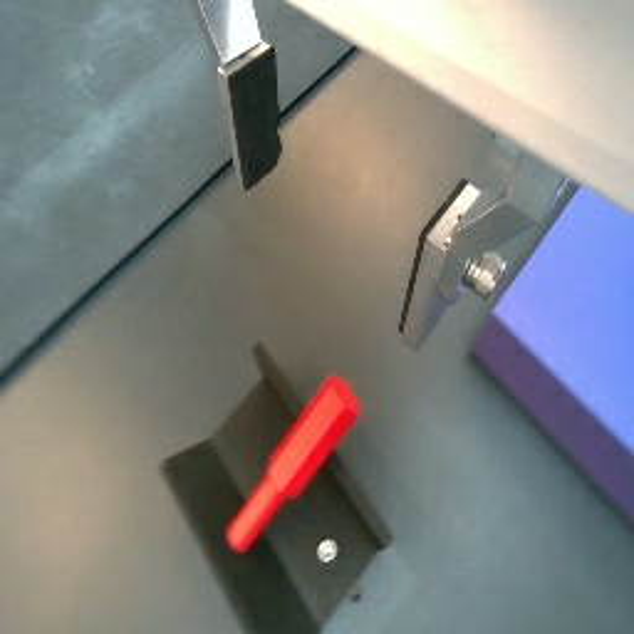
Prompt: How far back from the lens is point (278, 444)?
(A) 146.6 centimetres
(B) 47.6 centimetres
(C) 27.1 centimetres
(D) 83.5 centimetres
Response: C

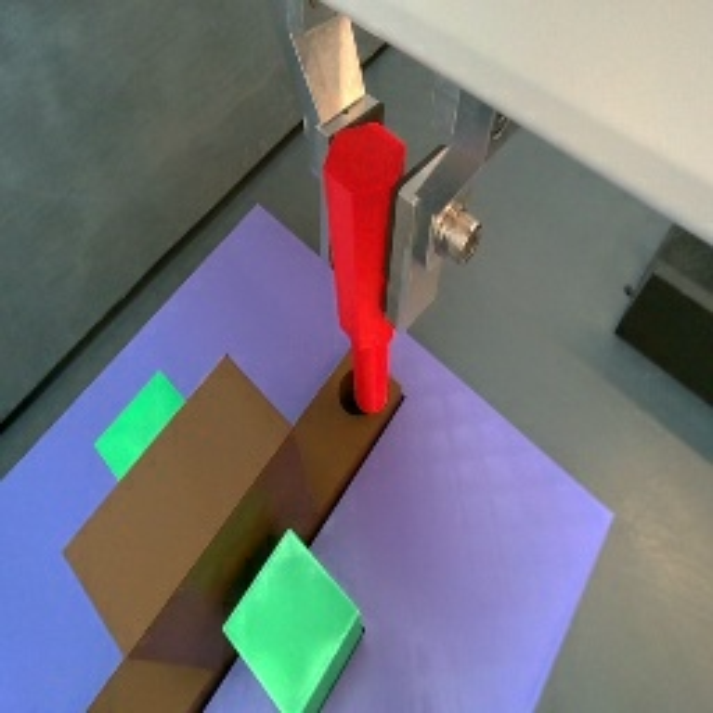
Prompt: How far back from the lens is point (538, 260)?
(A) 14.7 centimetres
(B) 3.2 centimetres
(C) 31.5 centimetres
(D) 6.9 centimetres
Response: C

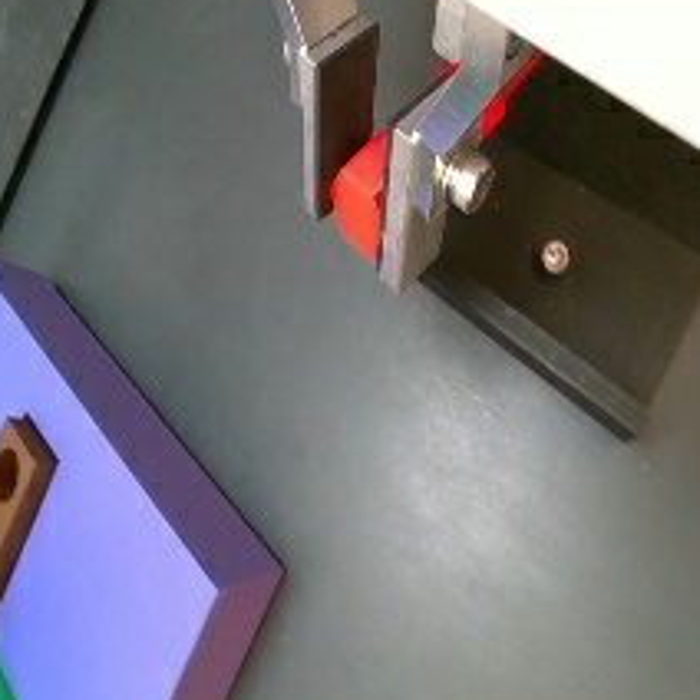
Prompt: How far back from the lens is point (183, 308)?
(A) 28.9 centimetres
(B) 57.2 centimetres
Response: A

